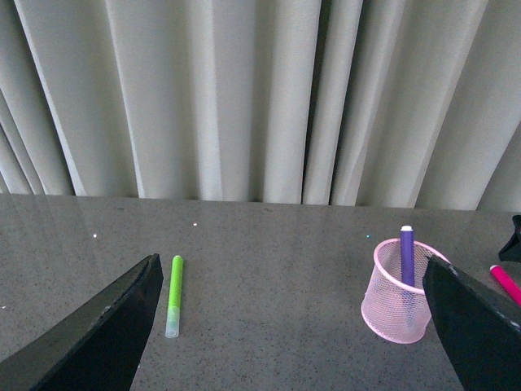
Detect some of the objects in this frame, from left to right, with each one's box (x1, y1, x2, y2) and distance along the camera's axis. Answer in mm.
white curtain: [0, 0, 521, 211], 586 mm
green marker: [165, 256, 183, 338], 385 mm
pink mesh pen holder: [361, 239, 449, 344], 370 mm
purple marker: [401, 226, 414, 287], 393 mm
black plastic object: [498, 215, 521, 262], 489 mm

